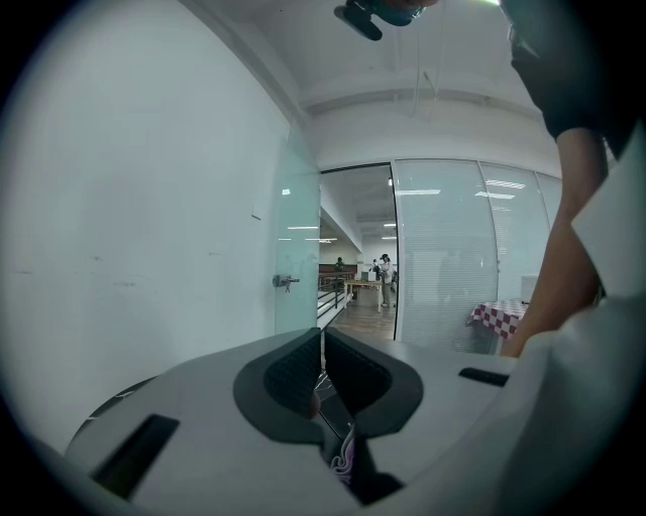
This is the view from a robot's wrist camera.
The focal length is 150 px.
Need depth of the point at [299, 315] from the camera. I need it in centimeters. about 125.7cm
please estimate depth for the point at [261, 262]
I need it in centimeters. about 101.1cm
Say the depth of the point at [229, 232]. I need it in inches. about 30.3in
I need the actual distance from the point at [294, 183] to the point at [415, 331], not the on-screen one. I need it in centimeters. about 188.0cm
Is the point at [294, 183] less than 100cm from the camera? nope
